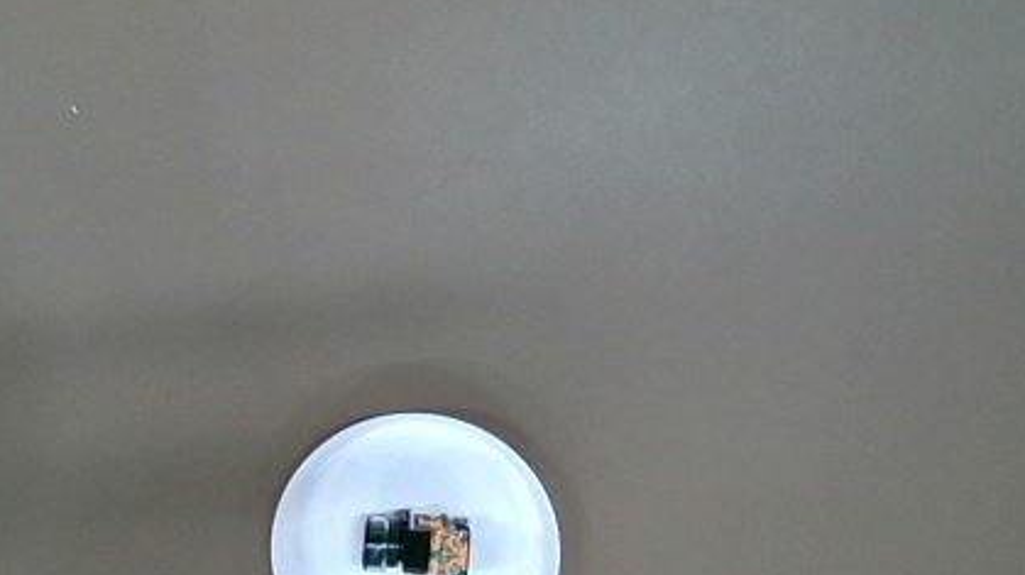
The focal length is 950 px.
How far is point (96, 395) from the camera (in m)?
0.610
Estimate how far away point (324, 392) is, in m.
0.607
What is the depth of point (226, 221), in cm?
59.2
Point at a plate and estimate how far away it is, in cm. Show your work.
Pixel: (390, 461)
Endpoints: (272, 551), (558, 551)
Span in pixels = 558 − 272 = 286 px
Actual span ≈ 18.4 cm
Depth = focal length × actual span ÷ span in pixels = 950 × 18.4 ÷ 286 = 61.1 cm
